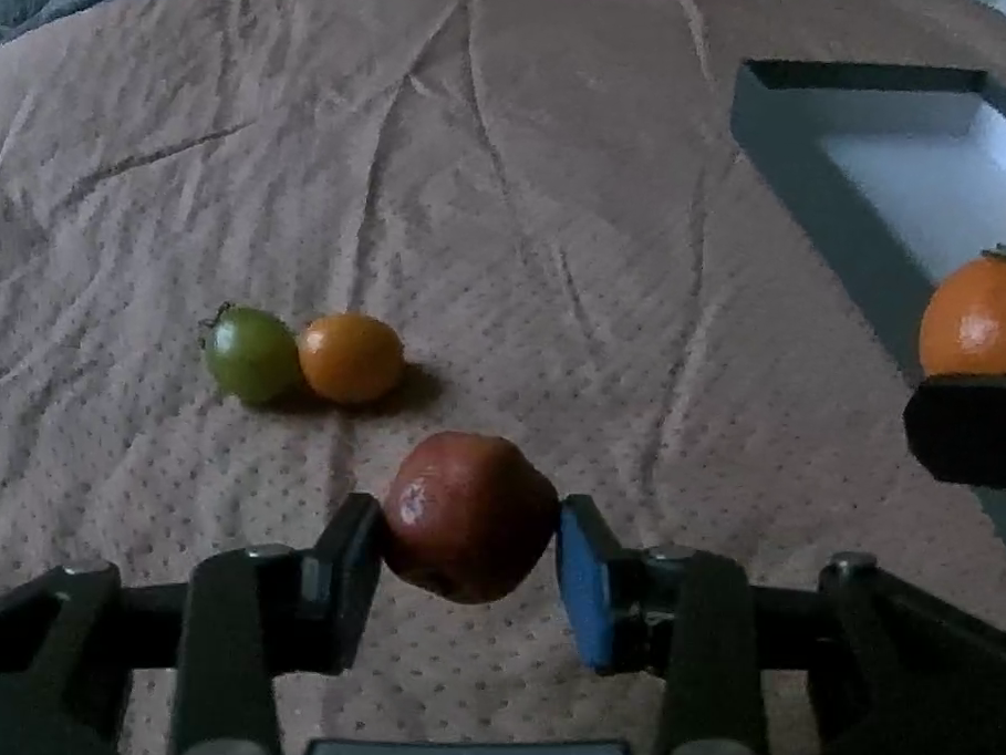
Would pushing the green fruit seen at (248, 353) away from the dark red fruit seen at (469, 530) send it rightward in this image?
No.
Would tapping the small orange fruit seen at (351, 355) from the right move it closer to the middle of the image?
No.
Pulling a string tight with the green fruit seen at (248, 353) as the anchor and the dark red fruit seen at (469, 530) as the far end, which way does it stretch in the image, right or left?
Right.
